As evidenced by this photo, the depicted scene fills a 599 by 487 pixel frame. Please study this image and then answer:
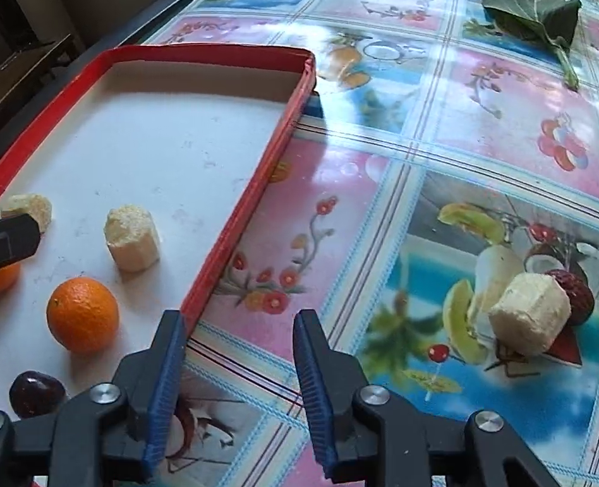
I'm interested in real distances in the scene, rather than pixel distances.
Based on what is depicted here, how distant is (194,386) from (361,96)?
0.680 ft

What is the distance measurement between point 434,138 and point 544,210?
0.080m

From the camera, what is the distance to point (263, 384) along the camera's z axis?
0.159 meters

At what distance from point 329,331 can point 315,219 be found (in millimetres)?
61

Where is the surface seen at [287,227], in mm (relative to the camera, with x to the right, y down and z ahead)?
(-6, -8, 201)

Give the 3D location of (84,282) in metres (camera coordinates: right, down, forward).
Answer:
(-0.097, 0.019, 0.158)

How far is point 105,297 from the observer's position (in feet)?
0.523

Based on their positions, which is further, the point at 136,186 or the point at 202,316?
the point at 136,186

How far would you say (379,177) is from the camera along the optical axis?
0.211 m

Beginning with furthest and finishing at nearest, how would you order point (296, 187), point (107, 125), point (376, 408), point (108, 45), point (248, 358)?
point (108, 45), point (107, 125), point (296, 187), point (248, 358), point (376, 408)

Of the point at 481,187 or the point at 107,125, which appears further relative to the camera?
the point at 107,125

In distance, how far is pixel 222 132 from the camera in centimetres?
24.1

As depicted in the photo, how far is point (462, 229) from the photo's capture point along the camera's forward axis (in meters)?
0.188

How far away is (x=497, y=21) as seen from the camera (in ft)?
0.982

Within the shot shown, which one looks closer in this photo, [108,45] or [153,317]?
[153,317]

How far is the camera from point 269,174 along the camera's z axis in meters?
0.203

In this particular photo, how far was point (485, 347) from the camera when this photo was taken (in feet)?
0.511

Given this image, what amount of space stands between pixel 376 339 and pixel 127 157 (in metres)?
0.196

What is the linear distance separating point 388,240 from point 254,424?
0.106 m

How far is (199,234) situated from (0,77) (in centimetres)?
147.3

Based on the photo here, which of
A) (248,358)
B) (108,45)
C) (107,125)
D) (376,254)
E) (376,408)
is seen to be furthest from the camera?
(108,45)

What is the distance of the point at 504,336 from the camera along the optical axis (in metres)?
0.149

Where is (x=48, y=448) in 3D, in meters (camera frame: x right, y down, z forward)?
(-0.048, 0.043, 0.058)
